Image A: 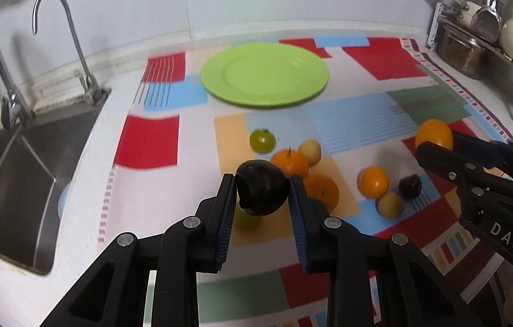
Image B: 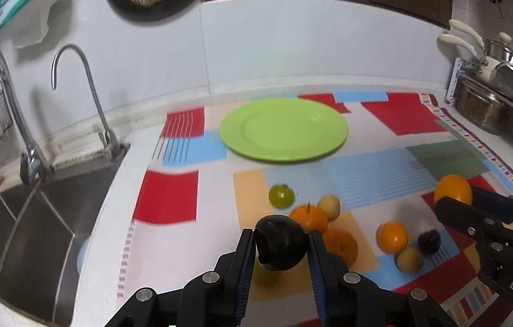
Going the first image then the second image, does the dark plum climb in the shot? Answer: No.
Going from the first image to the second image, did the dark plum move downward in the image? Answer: Yes.
